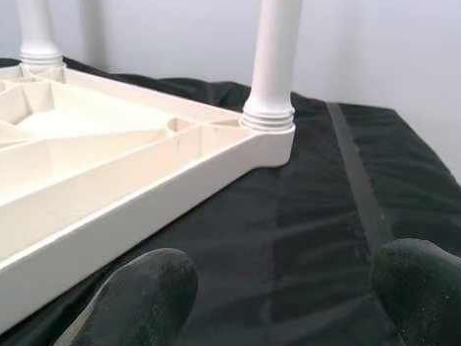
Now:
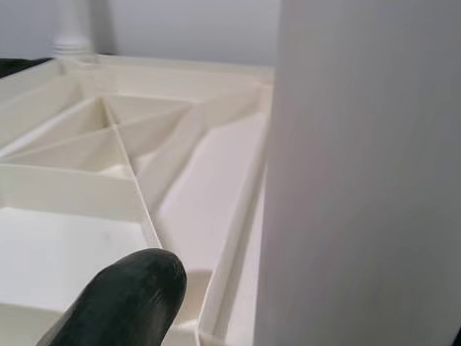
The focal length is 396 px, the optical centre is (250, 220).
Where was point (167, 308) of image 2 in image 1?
on the gripper
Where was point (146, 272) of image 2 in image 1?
on the gripper
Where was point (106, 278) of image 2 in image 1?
on the gripper
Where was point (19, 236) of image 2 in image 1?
out of view
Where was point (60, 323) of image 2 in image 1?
on the gripper
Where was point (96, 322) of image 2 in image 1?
on the gripper
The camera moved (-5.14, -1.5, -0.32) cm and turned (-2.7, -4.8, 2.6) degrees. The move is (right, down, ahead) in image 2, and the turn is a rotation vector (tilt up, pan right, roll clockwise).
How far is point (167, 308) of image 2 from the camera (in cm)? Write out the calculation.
Same point in image 1: it moves with the camera, so can't triangulate
Depth ≈ 8.2 cm
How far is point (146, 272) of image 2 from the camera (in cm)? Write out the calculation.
Same point in image 1: it moves with the camera, so can't triangulate
Depth ≈ 8.0 cm
